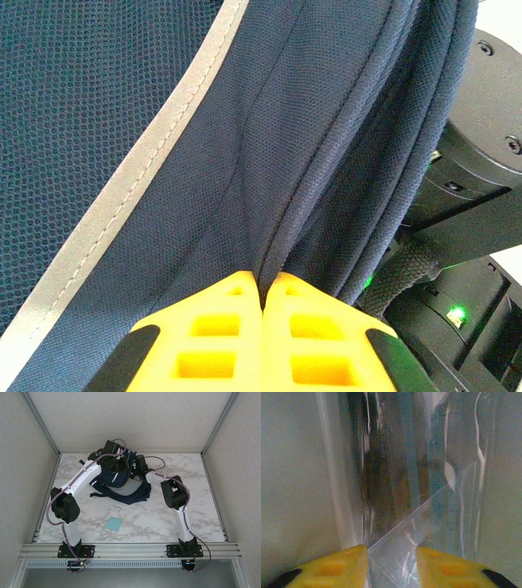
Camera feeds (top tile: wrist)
<question>Report the depth value at the point at (196, 298). Give it in centimetres. Just the number.</question>
<answer>7.6</answer>
<question>Say the depth of the point at (88, 113). Give it in centimetres. Just the number.</question>
<answer>11.3</answer>
<question>Along the camera's viewing axis, how much farther is the point at (86, 19) than the point at (215, 367) (centimetres)? Just the number.</question>
<answer>5.8</answer>
<question>Say the depth of the point at (180, 314). Give it in centimetres. Just the number.</question>
<answer>6.8</answer>
<question>what depth is the point at (181, 320) at
Give it in centimetres. Just the number.</question>
<answer>6.7</answer>
<question>From this vantage point, how far off is the point at (405, 259) (centimetres)? Just the number.</question>
<answer>13.7</answer>
